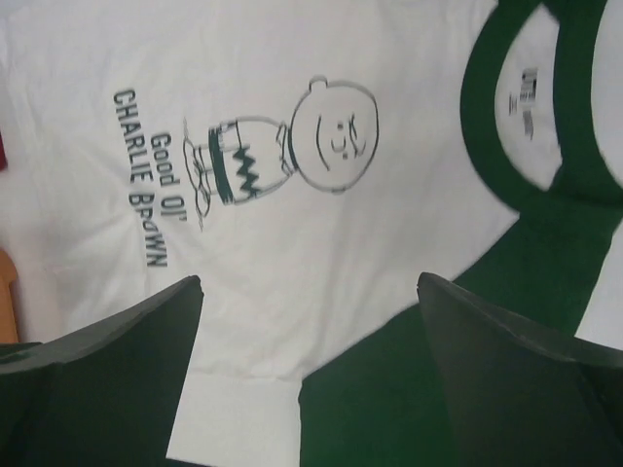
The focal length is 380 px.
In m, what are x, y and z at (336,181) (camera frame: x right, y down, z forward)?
(0.022, -0.051, 0.364)

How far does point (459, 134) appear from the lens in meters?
0.318

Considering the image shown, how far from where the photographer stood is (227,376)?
445 millimetres

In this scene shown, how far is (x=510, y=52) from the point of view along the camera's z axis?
29.9cm

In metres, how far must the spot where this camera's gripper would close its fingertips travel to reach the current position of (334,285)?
0.231

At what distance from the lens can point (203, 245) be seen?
43.1 centimetres

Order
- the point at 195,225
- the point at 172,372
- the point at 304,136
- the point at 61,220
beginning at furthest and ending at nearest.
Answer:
1. the point at 61,220
2. the point at 195,225
3. the point at 304,136
4. the point at 172,372

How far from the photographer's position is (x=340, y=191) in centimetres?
36.3

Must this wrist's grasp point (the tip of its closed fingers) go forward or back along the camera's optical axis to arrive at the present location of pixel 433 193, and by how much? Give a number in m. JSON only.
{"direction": "forward", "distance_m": 0.179}

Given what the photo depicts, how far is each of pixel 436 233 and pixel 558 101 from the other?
0.135m

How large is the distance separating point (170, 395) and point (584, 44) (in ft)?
1.153

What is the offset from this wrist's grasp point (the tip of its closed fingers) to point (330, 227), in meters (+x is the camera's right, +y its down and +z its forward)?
(0.018, -0.025, 0.222)

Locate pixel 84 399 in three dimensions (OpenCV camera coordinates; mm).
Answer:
(-45, 33, 74)

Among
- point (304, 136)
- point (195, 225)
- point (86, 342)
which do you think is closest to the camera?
point (86, 342)

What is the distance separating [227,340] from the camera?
0.437m

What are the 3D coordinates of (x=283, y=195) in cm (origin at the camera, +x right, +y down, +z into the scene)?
(-2.9, -4.0, 38.6)

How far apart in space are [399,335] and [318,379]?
103 mm

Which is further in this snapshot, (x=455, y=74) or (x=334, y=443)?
(x=334, y=443)

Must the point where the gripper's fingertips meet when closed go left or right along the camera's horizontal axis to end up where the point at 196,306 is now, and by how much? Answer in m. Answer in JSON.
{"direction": "left", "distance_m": 0.043}

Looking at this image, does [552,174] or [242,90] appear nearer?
[552,174]

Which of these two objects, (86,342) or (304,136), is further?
(304,136)

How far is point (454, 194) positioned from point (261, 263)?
20.4 cm

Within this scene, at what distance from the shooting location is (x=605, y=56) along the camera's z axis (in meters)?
0.277

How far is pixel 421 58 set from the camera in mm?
327

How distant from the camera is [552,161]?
0.957 feet

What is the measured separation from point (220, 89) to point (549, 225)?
33.5cm

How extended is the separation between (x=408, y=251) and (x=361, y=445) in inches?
8.32
